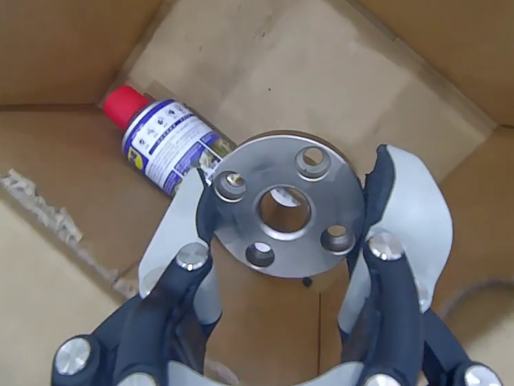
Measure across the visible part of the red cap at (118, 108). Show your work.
Real size: about 3.2 cm
Edges: (109, 119), (136, 90)
Apparent size = sqrt((136 - 109)^2 + (119 - 90)^2) = 40 px
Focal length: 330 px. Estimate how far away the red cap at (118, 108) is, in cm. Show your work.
Distance = focal length * real size / apparent size = 330 * 3.2 / 40 = 26.4 cm
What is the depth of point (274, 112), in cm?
29.1
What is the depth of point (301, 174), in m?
0.11
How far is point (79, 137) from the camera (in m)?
0.25
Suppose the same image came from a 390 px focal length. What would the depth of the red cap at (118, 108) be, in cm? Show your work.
Distance = focal length * real size / apparent size = 390 * 3.2 / 40 = 31.2 cm
